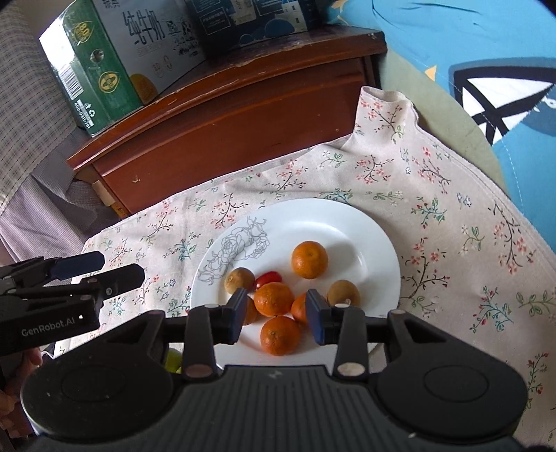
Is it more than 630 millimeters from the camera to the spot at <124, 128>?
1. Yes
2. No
2
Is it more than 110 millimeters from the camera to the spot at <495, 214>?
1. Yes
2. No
1
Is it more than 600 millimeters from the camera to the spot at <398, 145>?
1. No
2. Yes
1
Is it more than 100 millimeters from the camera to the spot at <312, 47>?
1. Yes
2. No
1
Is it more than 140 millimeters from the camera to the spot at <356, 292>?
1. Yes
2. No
1
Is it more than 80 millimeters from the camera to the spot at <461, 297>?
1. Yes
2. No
1
